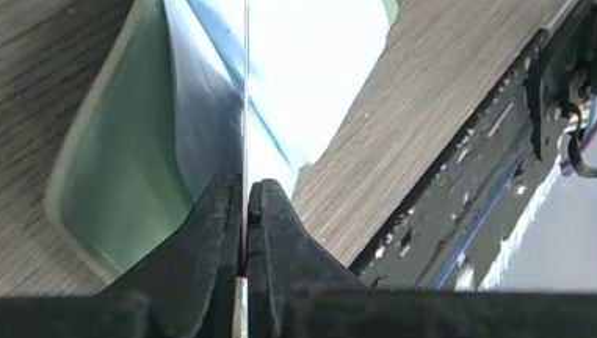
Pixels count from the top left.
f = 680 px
what is distance of the open card holder at (119, 161) to the camera
[centimetres] Leave out the unit.
=> 17.2
Work out how far the spot at (522, 44) is from the camera's viewpoint. [centimetres] Leave out the unit.
=> 41.2
What's the range from the camera to the spot at (86, 232) in centimetres? Leave out the unit.
=> 17.0
Calculate the distance from the open card holder at (119, 161) to the spot at (522, 44). [centimetres] Leave out the unit.
=> 30.9
If I'm looking through this camera, how far away is the spot at (121, 91) in centimetres? Leave out the unit.
=> 16.7
